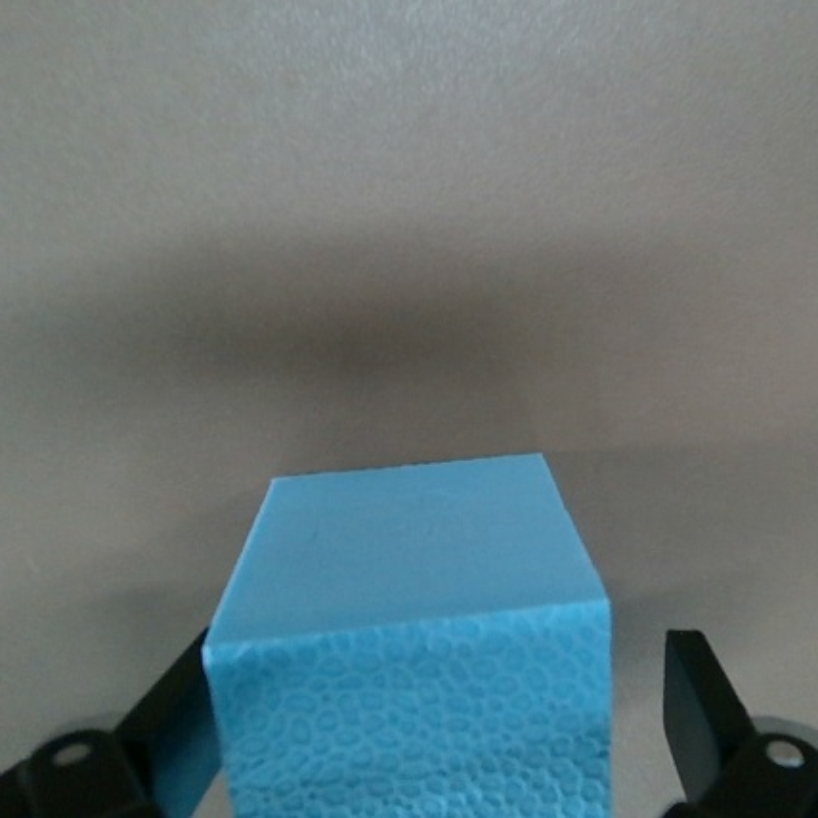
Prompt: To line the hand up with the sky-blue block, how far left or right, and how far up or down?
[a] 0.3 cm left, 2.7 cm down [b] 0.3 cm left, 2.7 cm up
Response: [b]

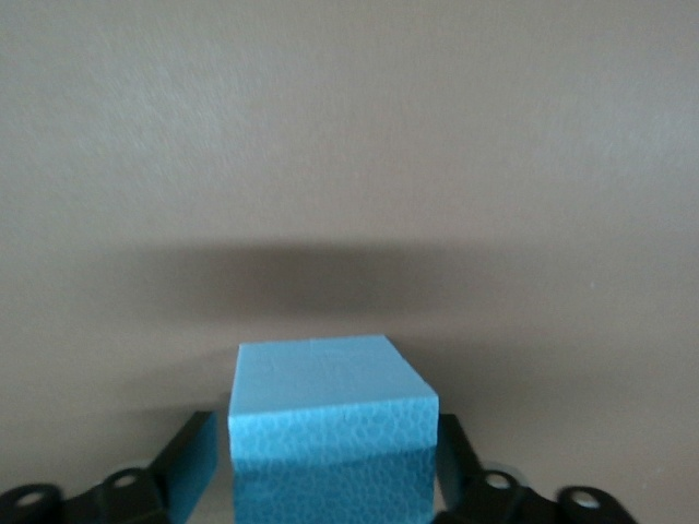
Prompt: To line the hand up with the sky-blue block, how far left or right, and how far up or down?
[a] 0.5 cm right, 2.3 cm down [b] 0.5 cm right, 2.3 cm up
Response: [b]

